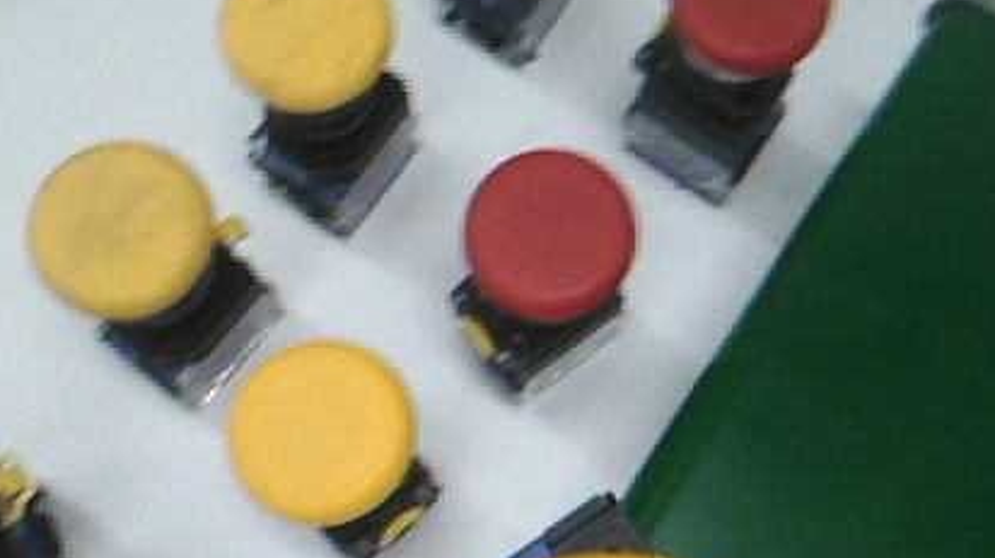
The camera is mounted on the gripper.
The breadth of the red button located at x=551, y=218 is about 36 millimeters.
